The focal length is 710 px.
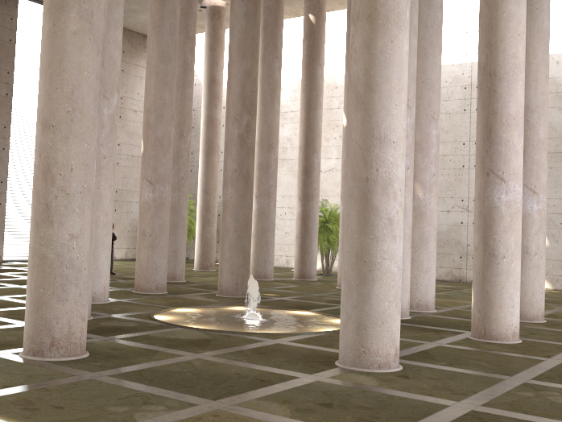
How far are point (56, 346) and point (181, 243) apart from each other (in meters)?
12.7

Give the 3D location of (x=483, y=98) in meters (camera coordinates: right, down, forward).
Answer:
(3.54, -1.97, 12.53)

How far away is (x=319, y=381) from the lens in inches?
335

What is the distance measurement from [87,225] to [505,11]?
7980mm

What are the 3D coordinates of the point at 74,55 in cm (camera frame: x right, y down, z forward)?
(-267, -201, 909)

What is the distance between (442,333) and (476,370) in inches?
135

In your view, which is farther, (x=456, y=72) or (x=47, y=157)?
(x=456, y=72)

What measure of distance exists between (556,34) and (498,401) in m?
20.4

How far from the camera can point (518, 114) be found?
40.6 ft

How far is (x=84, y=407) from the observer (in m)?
6.85

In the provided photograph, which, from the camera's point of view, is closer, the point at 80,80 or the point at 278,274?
the point at 80,80

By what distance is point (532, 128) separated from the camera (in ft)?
50.7

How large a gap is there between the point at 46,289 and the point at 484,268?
728cm

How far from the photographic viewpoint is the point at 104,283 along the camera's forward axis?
15.3 meters

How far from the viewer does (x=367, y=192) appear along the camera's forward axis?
9327 millimetres

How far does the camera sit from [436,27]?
54.5 ft

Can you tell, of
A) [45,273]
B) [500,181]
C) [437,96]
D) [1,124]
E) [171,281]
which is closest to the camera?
[45,273]

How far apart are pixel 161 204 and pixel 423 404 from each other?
11377 mm

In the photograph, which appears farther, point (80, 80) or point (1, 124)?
point (1, 124)

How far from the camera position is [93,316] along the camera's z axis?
13.2 m

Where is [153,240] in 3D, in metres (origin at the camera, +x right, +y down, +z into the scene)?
(-3.18, 0.73, 17.75)

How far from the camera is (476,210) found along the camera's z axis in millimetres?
12608

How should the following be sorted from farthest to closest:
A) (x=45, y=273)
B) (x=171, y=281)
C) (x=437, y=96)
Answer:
1. (x=171, y=281)
2. (x=437, y=96)
3. (x=45, y=273)
